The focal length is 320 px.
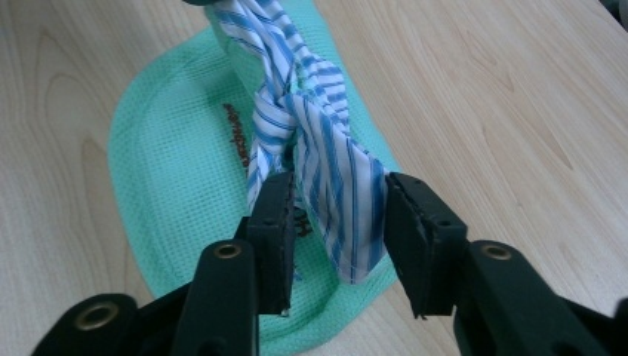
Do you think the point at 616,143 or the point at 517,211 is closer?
the point at 517,211

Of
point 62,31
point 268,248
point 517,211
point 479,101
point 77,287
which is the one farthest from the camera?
point 479,101

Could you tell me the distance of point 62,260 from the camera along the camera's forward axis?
0.141m

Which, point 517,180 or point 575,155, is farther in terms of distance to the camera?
point 575,155

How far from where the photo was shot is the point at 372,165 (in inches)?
3.69

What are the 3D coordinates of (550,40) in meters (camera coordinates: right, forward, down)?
(0.209, 0.283, -0.121)

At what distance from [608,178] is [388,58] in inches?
7.31

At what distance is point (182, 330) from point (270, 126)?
91 mm

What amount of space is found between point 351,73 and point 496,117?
0.112 m

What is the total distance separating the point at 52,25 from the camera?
181 mm

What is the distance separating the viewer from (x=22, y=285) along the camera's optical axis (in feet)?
0.442

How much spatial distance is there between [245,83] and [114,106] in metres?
0.081

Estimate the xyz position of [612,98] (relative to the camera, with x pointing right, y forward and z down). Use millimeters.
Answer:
(254, 272, -67)

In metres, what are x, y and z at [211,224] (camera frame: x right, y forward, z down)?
(-0.051, 0.160, 0.023)

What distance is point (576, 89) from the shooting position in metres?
0.266

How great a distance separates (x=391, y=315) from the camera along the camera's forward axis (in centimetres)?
16.5

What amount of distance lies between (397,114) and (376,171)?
13.1cm

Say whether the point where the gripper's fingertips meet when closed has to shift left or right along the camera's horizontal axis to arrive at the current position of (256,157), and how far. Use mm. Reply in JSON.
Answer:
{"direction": "left", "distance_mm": 30}

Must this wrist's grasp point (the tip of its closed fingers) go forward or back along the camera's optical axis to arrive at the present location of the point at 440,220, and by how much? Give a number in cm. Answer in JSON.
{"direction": "back", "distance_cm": 4.0}

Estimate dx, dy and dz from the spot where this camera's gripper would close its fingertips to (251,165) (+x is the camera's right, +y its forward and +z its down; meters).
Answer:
(-0.033, 0.011, -0.011)

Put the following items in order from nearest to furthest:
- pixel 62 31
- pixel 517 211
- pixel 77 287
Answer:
pixel 77 287 < pixel 62 31 < pixel 517 211

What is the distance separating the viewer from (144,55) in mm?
187

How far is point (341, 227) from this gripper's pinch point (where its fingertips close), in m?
0.013

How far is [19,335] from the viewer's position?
0.129 metres

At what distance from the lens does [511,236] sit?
200mm

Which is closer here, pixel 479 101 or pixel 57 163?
pixel 57 163

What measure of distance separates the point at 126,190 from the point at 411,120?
172 millimetres
